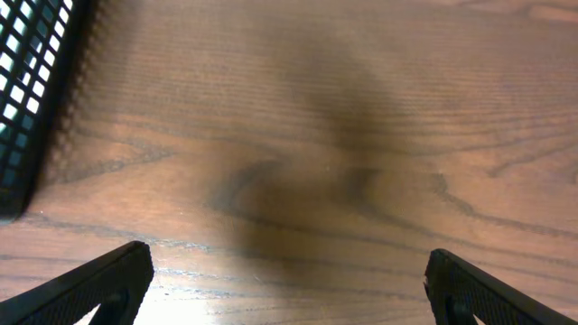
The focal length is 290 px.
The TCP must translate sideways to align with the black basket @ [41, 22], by 169 millimeters to the left.
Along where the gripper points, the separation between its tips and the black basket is 147 millimeters.
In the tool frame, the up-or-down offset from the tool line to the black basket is 75 millimeters up.
